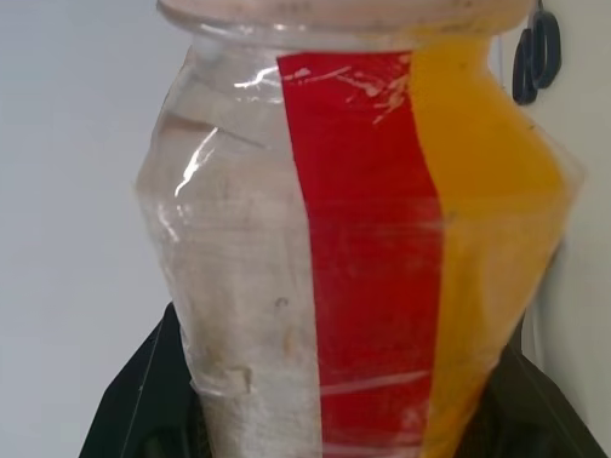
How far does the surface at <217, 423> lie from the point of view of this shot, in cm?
6.4 cm
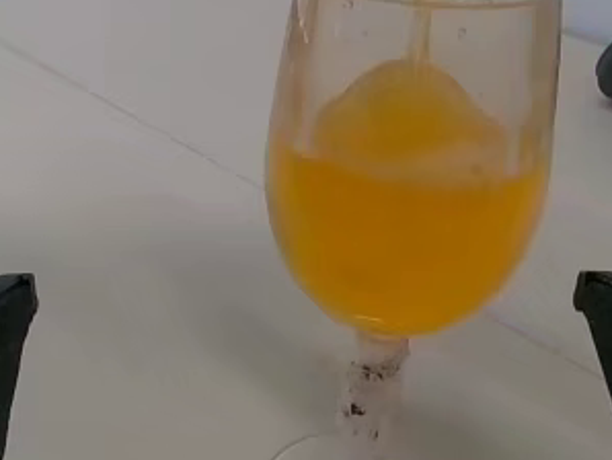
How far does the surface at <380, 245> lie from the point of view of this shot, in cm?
18.4 cm
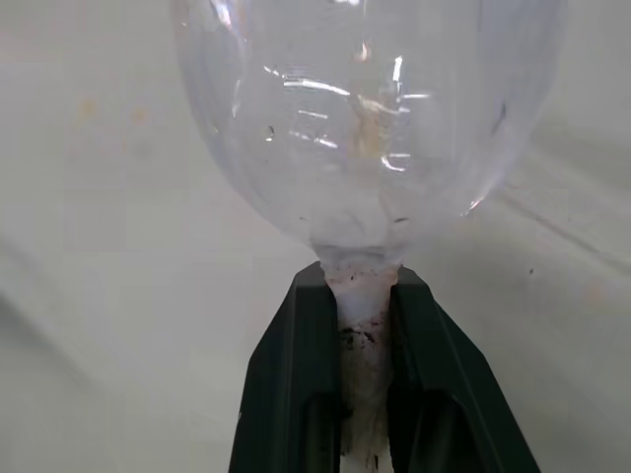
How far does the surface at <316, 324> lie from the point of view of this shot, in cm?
6.5 cm
